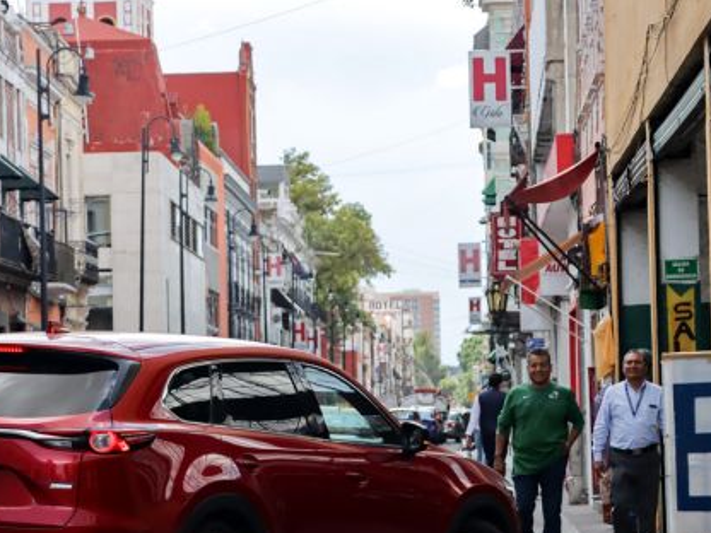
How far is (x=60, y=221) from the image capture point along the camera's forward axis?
61500 millimetres

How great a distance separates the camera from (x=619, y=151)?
900 inches

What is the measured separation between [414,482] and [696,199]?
7307mm

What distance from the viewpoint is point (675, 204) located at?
65.7ft

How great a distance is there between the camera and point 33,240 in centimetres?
5609

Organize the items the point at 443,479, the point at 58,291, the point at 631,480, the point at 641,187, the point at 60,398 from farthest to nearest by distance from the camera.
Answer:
the point at 58,291 → the point at 641,187 → the point at 631,480 → the point at 443,479 → the point at 60,398

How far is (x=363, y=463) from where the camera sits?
42.9 feet

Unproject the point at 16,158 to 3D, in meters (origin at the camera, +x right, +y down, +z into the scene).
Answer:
(-7.96, -2.55, 56.80)

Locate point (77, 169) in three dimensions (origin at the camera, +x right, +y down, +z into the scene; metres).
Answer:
(-7.62, -2.65, 66.43)

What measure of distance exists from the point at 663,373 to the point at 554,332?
114ft

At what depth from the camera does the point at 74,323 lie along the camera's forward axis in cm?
6544

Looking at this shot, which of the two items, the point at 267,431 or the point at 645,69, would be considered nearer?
the point at 267,431

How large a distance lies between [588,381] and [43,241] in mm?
20016

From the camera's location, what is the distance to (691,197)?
2005cm

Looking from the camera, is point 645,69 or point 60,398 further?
point 645,69

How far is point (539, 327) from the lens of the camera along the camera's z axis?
149ft

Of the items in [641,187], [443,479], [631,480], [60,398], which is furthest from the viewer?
[641,187]

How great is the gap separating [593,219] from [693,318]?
9231 mm

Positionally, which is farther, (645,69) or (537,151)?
(537,151)

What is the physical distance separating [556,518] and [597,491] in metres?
13.0

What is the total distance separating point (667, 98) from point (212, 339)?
21.2 feet

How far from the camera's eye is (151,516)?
1121 centimetres

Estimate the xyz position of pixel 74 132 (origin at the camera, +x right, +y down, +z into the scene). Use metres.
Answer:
(-7.66, -3.66, 66.00)
